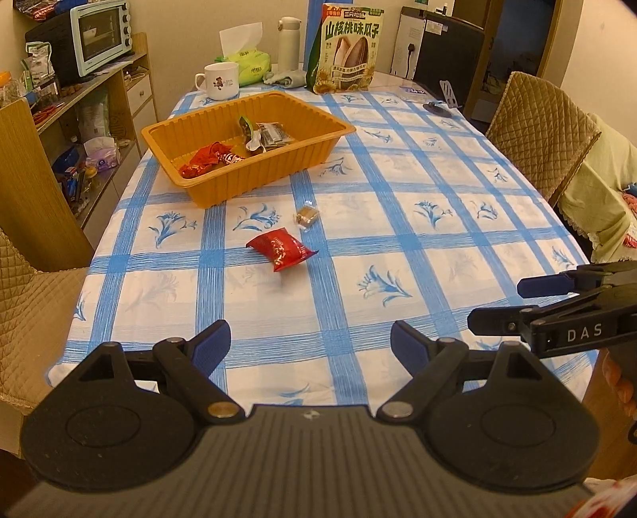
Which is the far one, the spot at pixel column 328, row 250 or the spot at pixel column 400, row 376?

spot at pixel column 328, row 250

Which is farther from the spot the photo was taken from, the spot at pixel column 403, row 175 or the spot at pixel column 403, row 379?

spot at pixel column 403, row 175

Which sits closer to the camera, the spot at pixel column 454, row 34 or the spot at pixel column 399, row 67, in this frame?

spot at pixel column 454, row 34

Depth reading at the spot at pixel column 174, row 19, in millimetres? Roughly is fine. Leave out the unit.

955

